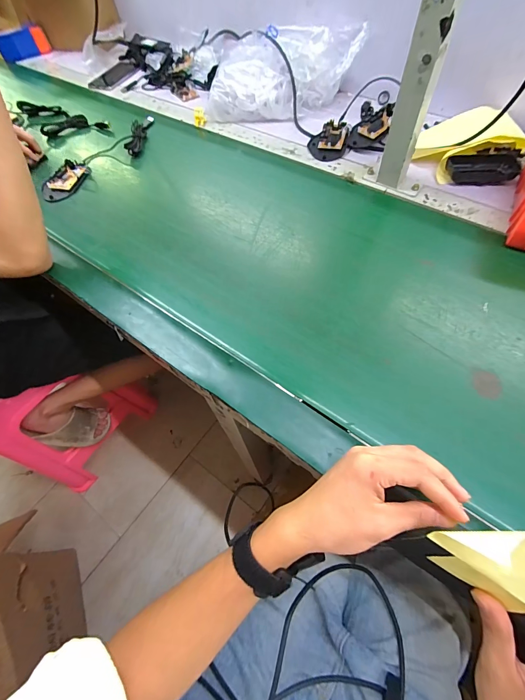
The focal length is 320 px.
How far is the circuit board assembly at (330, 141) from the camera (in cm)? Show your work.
Endpoints: (307, 143), (347, 143)
Actual span ≈ 7.5 cm
Span in the image = 347 − 307 = 40 px
Distance from the camera = focal length × actual span / span in the image = 320 × 7.5 / 40 = 60.0 cm
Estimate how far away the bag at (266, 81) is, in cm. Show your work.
Endpoints: (209, 119), (366, 23)
Actual span ≈ 38.3 cm
Span in the image = √((366 − 209)² + (119 − 23)²) = 184 px
Distance from the camera = focal length × actual span / span in the image = 320 × 38.3 / 184 = 66.6 cm
